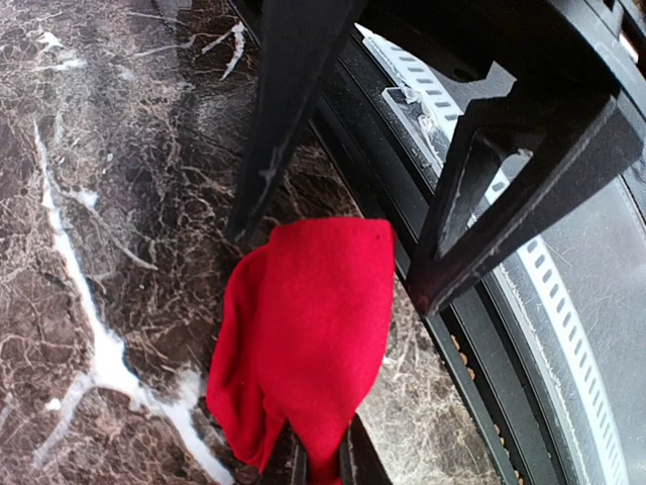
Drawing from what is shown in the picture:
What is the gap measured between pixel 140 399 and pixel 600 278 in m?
0.321

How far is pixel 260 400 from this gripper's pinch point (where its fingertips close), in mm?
19

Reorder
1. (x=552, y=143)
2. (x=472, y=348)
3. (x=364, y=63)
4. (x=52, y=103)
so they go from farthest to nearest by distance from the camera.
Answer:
(x=364, y=63) → (x=472, y=348) → (x=52, y=103) → (x=552, y=143)

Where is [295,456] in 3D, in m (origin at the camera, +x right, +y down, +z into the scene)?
(-0.004, 0.046, 0.066)

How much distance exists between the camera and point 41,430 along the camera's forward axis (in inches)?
2.76

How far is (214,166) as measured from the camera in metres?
0.128

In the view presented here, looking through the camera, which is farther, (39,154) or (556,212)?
(39,154)

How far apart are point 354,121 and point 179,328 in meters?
0.129

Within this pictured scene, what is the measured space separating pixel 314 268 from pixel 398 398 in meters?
0.068

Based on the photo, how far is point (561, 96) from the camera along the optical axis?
0.211ft

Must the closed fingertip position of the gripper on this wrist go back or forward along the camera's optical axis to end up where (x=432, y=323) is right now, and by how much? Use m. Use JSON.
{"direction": "forward", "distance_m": 0.049}

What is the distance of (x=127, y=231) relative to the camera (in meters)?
0.106

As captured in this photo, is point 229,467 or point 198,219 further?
point 198,219

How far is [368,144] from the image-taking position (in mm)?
166

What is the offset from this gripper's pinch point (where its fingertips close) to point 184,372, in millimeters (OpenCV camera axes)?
(-42, -12, 6)

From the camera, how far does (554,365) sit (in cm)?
15.7

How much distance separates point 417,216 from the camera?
6.27 inches

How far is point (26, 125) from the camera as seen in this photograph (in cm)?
10.1

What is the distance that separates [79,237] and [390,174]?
13.7cm

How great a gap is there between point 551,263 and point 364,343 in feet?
0.593

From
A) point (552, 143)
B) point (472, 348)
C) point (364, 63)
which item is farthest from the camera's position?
point (364, 63)

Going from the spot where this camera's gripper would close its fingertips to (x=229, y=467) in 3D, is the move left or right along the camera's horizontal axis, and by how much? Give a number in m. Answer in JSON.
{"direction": "left", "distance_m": 0.028}

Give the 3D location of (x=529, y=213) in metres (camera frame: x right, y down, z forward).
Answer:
(0.047, -0.007, 0.066)

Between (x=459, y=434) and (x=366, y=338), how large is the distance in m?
0.085

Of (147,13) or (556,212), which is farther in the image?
(147,13)

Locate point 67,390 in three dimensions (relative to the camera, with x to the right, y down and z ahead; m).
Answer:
(-0.074, 0.044, 0.079)

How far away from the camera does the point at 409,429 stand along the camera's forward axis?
0.116 metres
